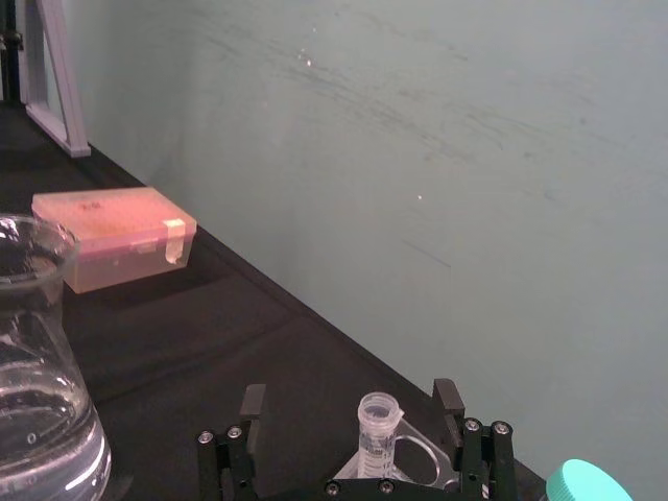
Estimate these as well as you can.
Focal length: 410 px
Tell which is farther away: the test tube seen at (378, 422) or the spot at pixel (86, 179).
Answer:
The farther one is the spot at pixel (86, 179).
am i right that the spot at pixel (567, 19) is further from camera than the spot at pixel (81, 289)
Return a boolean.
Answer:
True
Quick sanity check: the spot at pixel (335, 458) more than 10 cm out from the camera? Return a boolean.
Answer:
True
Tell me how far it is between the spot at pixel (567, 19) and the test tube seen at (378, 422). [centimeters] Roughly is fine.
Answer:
~60 cm
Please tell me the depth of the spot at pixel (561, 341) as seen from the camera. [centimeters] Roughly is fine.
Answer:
The depth is 63 cm.
